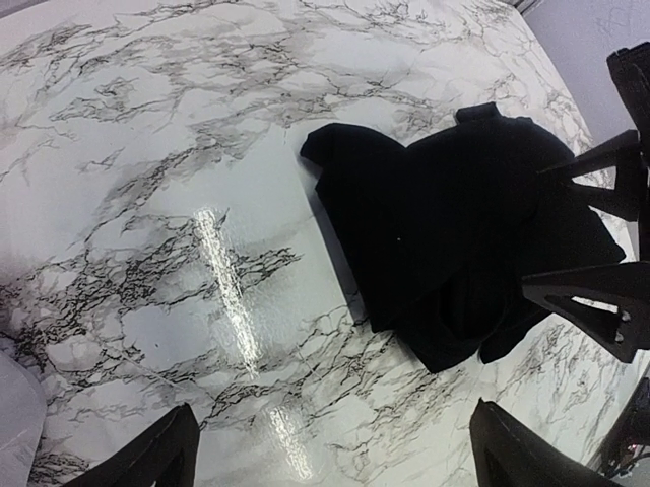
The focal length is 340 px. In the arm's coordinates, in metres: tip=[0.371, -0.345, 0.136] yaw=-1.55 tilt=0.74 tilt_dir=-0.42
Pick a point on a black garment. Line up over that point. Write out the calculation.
Black garment: pixel (447, 233)
Where the gripper would land: (263, 375)
Gap right in the image: about 0.099 m
Gap up in the image: about 0.085 m
Image right, in the arm's axes = (cos(yaw), sin(yaw)) = (cos(-1.55), sin(-1.55)) = (0.021, -1.000)
Image up, in the arm's axes = (-sin(yaw), cos(yaw)) = (1.000, 0.021)
Move = gap right * image right + gap up * image up = 0.099 * (0.021, -1.000) + 0.085 * (1.000, 0.021) = (0.087, -0.097) m
New position = tip + move = (0.371, -0.345) + (0.087, -0.097) = (0.458, -0.442) m
Length of the move = sqrt(0.087^2 + (-0.097)^2) = 0.130 m
Lined up already (within 0.02 m)? 0.130 >= 0.02, so no
